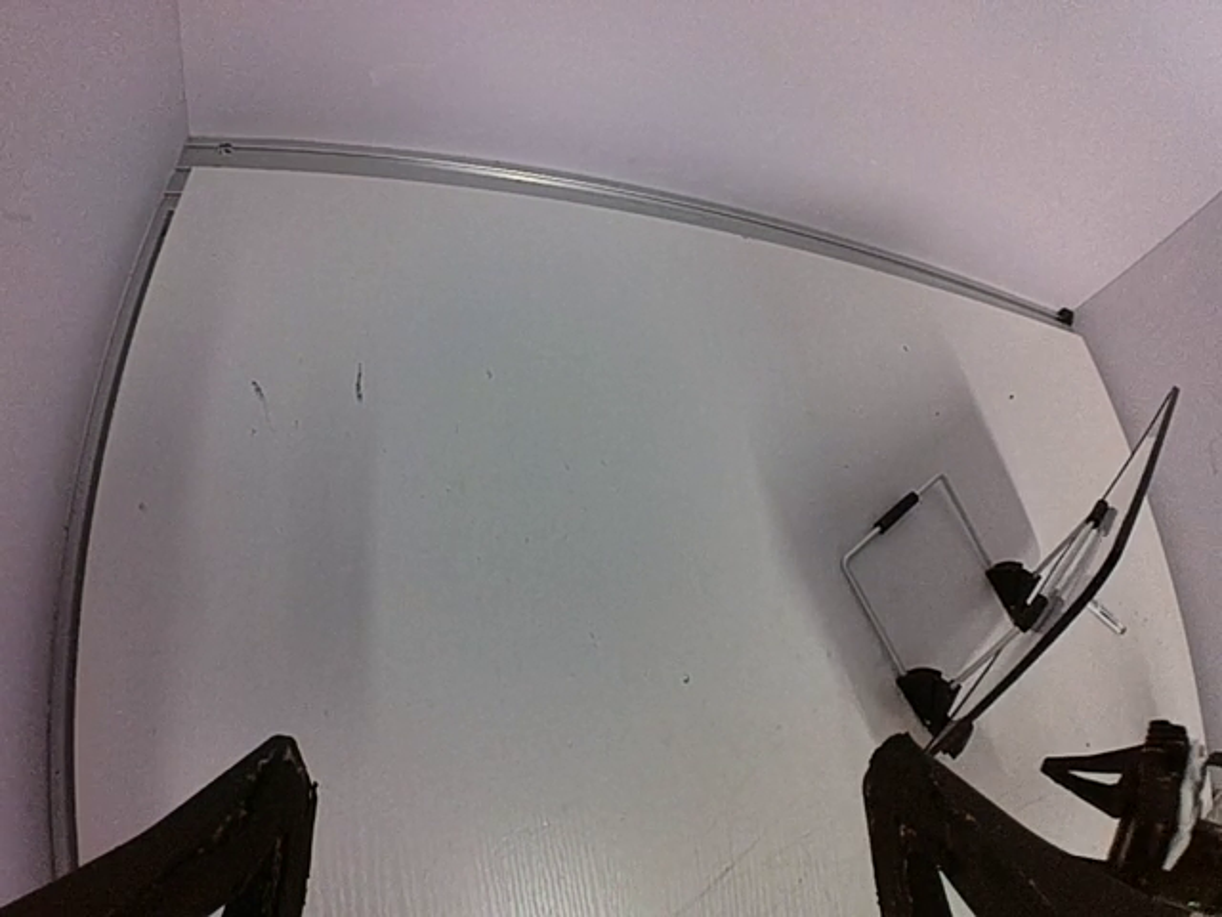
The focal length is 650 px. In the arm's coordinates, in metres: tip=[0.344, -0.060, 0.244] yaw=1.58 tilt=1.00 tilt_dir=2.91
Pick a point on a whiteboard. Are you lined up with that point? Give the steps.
Whiteboard: at (489, 486)
Going straight down, the gripper lands at: (429, 774)
Gap right in the picture ≈ 0.022 m
Gap up in the picture ≈ 0.165 m
Picture right, in the arm's axes = (cos(yaw), sin(yaw)) = (cos(1.58), sin(1.58)) = (-0.009, 1.000)
Picture up, in the arm's axes = (-sin(yaw), cos(yaw)) = (-1.000, -0.009)
Move = gap right × picture right + gap up × picture up = 0.022 × (-0.009, 1.000) + 0.165 × (-1.000, -0.009) = (-0.165, 0.021) m
Goal = tip + move = (0.344, -0.060) + (-0.165, 0.021) = (0.179, -0.039) m
Distance to move = √((-0.165)² + 0.021²) = 0.166 m
Lined up (within 0.02 m)? 0.166 ≥ 0.02, so no
